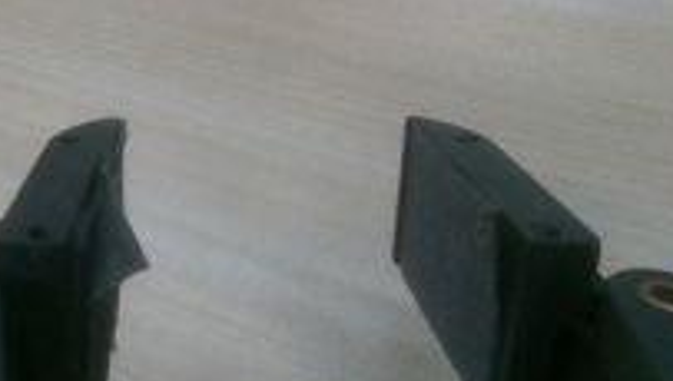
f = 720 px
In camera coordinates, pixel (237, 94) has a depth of 162 millimeters.
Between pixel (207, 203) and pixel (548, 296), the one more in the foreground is pixel (548, 296).
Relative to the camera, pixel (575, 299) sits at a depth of 77 millimeters.
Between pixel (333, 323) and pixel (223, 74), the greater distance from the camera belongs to pixel (223, 74).
